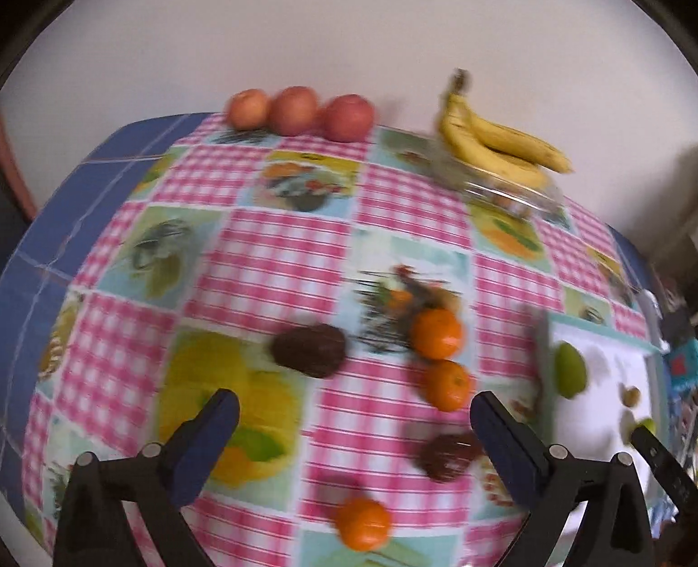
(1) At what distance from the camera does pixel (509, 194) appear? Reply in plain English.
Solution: Pixel (509, 194) lies at roughly 288 millimeters from the camera.
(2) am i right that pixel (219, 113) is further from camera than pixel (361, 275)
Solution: Yes
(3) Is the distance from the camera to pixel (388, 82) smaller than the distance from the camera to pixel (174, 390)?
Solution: No
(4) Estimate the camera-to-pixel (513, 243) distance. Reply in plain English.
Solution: Pixel (513, 243) sits 286 millimeters from the camera.
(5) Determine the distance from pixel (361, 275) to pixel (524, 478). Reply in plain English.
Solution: Measured point to point, pixel (361, 275) and pixel (524, 478) are 197 millimeters apart.
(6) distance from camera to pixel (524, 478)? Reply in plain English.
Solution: Pixel (524, 478) lies at roughly 56 millimeters from the camera.
